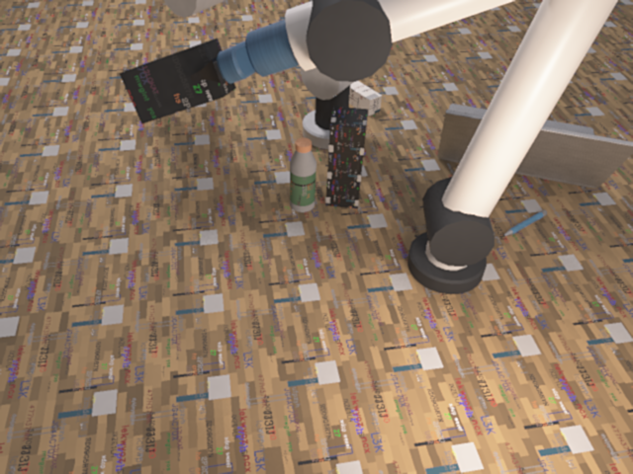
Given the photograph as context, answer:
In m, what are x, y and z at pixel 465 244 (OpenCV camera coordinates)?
(0.239, 0.012, 0.943)

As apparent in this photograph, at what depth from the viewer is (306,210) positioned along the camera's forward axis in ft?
3.799

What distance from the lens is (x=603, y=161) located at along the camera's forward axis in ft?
3.678

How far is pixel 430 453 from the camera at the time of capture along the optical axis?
80.2cm

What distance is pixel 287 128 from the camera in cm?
137.3

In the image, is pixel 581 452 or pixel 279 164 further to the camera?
pixel 279 164

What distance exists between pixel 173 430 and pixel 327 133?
2.397ft

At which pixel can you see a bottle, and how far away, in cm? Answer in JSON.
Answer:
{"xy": [303, 177], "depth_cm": 109.9}

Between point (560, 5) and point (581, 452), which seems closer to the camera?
point (560, 5)

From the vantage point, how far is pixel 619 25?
1871 millimetres

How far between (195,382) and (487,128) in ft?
1.851

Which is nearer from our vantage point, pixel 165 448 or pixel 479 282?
pixel 165 448

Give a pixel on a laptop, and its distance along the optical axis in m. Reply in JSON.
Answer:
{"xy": [546, 151], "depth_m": 1.143}

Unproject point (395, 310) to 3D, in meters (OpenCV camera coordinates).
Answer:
(0.132, 0.123, 0.984)

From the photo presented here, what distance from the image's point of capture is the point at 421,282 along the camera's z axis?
1.020 m

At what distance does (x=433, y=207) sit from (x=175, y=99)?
44.2cm

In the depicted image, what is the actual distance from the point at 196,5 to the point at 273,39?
405mm

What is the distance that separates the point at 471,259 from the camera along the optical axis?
3.167 feet

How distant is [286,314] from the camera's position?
970 millimetres
